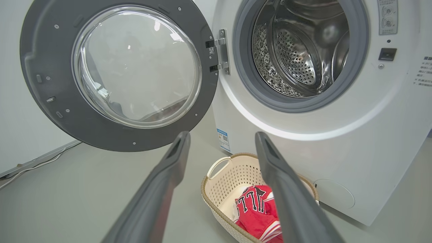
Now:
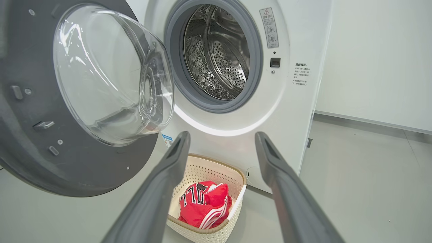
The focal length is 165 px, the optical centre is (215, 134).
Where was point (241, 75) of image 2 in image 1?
[308, 68]
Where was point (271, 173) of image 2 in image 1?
on the gripper
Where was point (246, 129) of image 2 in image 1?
[323, 135]
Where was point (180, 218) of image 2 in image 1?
[238, 223]
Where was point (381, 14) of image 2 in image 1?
out of view
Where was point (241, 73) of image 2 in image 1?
[309, 66]
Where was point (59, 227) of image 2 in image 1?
[119, 207]
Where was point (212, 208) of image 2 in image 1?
[275, 220]
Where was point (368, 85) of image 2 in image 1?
out of view
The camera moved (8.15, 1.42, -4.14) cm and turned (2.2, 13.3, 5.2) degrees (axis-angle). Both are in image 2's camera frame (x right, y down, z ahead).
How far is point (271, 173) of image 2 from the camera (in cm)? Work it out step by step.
Same point in image 1: it moves with the camera, so can't triangulate
Depth ≈ 8.3 cm
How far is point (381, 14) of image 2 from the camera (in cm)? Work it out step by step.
Same point in image 1: out of view, so can't triangulate
Depth ≈ 63.7 cm
